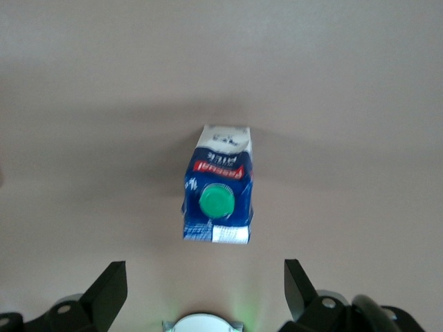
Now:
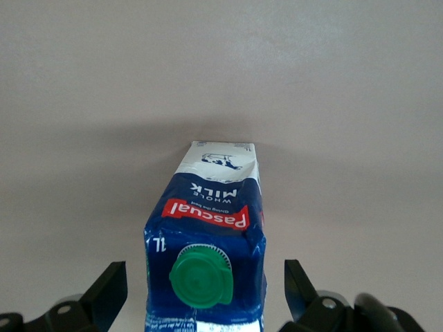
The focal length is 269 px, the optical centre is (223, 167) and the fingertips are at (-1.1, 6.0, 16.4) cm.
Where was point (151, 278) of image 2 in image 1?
[188, 203]
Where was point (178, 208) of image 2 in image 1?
[202, 166]
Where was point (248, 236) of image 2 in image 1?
[242, 181]
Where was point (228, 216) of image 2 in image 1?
[231, 171]
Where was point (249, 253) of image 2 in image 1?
[243, 189]
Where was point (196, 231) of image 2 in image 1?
[213, 178]
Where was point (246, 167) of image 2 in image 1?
[243, 143]
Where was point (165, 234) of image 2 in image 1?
[196, 179]
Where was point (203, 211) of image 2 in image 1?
[216, 168]
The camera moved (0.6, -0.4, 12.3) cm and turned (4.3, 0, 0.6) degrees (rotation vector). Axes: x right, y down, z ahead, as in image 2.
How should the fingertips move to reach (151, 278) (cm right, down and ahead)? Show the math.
In image 1: (188, 203)
Lens distortion: small
With the camera's turn undone = (188, 203) rotated by (-4.3, 0, -0.6) degrees = (188, 224)
Disparity in y = 224 − 278 = -54 px
Pixels from centre = 224 − 167 = 57 px
Depth = (focal length × move down − pixels from centre × move ahead) / disparity = (269 × (-0.4) − 57 × 12.3) / (-54) = (-107.6 − 701.1) / (-54) = -808.7 / (-54) = 15.0 cm
Right of the camera = (x − centre x) × depth / focal length = (151 − 223) × 15.0 / 269 = -4.0 cm
Down from the camera = (y − centre y) × depth / focal length = (278 − 167) × 15.0 / 269 = 6.2 cm
From the fingertips = (right, down, depth) − fingertips = (-4.0, 6.2, 15.0) − (-1.1, 6.0, 16.4) = (-2.9, 0.2, -1.4) cm
Between the fingers? maybe
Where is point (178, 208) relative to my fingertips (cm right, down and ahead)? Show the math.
In image 1: (202, 166)
Lens distortion: small
With the camera's turn undone = (202, 166) rotated by (-4.3, 0, -0.6) degrees = (202, 186)
Disparity in x = 202 − 178 = 24 px
Pixels from centre = 202 − 223 = -21 px
Depth = (focal length × move right − pixels from centre × move ahead) / disparity = (269 × 0.6 − (-21) × 12.3) / 24 = (161.4 − (-258.3)) / 24 = 419.7 / 24 = 17.5 cm
Right of the camera = (x − centre x) × depth / focal length = (178 − 223) × 17.5 / 269 = -2.9 cm
Down from the camera = (y − centre y) × depth / focal length = (208 − 167) × 17.5 / 269 = 2.7 cm
From the fingertips = (right, down, depth) − fingertips = (-2.9, 2.7, 17.5) − (-1.1, 6.0, 16.4) = (-1.8, -3.3, 1.1) cm
Between the fingers? no
